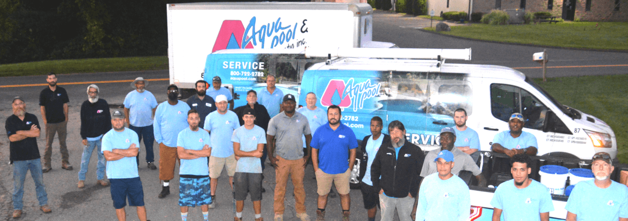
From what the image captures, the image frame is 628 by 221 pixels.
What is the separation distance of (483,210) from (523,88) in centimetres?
328

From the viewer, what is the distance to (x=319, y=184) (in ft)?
23.1

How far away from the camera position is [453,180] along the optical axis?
488 cm

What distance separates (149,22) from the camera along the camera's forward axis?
34.2m

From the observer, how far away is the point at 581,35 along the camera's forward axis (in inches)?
1519

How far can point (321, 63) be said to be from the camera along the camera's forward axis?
9070 millimetres

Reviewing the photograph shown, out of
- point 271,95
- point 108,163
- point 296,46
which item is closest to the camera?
point 108,163

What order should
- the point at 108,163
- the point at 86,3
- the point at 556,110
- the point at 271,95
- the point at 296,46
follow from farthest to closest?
the point at 86,3 → the point at 296,46 → the point at 271,95 → the point at 556,110 → the point at 108,163

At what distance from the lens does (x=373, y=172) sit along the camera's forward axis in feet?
20.5

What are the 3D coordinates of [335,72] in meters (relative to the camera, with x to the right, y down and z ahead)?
(0.36, -0.66, 8.41)

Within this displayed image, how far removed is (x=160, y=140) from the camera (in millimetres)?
8227

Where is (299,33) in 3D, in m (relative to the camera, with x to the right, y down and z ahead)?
(-0.38, -2.07, 13.17)

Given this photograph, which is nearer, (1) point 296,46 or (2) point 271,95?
(2) point 271,95

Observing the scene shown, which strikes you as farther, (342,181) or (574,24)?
(574,24)

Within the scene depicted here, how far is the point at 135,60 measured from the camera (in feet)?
92.0

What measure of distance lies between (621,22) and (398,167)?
52680mm

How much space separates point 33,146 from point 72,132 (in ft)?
18.2

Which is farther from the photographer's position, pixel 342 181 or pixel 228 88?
pixel 228 88

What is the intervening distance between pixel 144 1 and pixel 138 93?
26.3 m

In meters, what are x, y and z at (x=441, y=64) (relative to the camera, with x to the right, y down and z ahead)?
(2.17, -0.78, 8.36)

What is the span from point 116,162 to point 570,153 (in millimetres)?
6726

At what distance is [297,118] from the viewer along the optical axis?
7.13 m

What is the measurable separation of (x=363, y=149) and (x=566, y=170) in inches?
100
